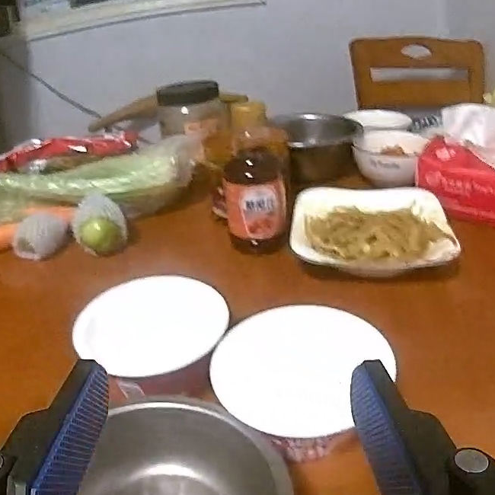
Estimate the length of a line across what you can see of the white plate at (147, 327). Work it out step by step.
True size ≈ 11.1 cm
Edges: (72, 342), (227, 311)
Size in pixels = sqrt((227 - 72)^2 + (342 - 311)^2) = 158 px
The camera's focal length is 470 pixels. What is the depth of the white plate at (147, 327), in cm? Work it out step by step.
Depth = focal length * true size / size in pixels = 470 * 11.1 / 158 = 33.0 cm
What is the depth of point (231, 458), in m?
0.241
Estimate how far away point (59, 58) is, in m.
1.384
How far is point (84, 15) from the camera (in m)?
1.321
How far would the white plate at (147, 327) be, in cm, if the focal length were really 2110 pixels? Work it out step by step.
Depth = focal length * true size / size in pixels = 2110 * 11.1 / 158 = 148.2 cm
